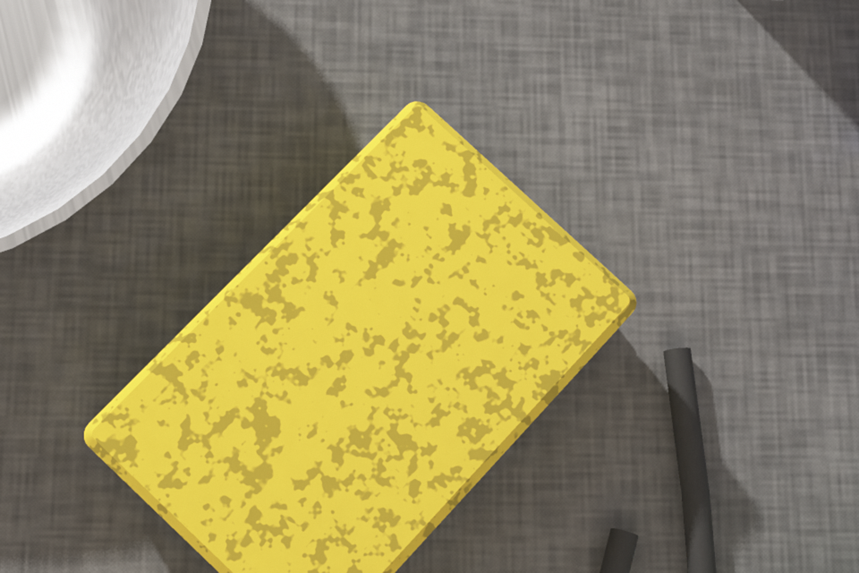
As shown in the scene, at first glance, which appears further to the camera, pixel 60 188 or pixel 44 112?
pixel 44 112

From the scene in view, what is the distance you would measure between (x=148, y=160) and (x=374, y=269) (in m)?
0.070

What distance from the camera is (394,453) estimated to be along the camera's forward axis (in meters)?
0.327

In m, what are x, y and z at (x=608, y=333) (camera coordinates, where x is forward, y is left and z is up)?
(0.338, -0.040, -0.010)

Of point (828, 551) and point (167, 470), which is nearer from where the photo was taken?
point (167, 470)

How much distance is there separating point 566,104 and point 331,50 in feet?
0.198

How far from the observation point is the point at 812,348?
0.371 metres

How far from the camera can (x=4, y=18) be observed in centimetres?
36.8

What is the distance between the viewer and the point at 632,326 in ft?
1.208

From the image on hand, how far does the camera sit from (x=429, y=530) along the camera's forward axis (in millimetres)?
326

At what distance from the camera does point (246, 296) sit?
0.332 metres

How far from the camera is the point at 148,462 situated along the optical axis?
32.3 centimetres

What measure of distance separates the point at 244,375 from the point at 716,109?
0.140m

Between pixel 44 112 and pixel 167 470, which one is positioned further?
pixel 44 112

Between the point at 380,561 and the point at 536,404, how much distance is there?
0.048m

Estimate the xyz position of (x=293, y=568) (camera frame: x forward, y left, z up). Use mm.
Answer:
(320, 29, -60)

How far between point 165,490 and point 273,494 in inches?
0.90

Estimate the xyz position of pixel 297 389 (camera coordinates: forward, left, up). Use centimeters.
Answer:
(32.9, 2.9, -2.2)

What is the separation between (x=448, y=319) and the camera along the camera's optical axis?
335mm

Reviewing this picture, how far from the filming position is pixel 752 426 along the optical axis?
0.365 metres

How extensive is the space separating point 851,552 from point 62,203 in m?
0.201
